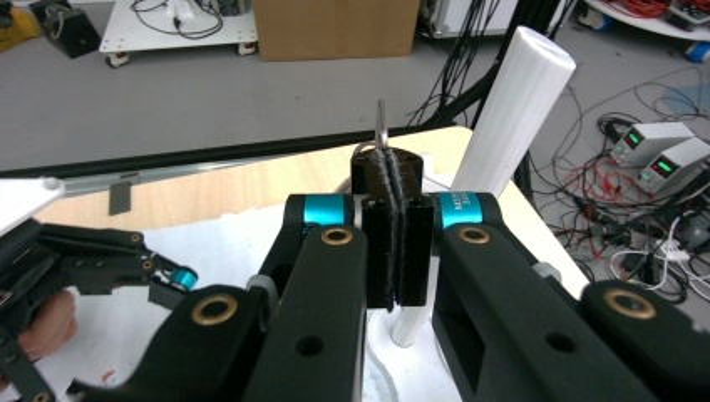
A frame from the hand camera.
I want to know how far the post located at 511,108 is from the camera. Give it in centimeters. Leave out the unit. Answer: 11.3
Which of point 494,34 and point 508,82 is at the greater distance from the camera? Answer: point 494,34
Could you figure out which of point 608,114 and point 521,128 is farther away? Answer: point 608,114
Under 300 cm from the camera, point 330,119? True or false? Answer: True.
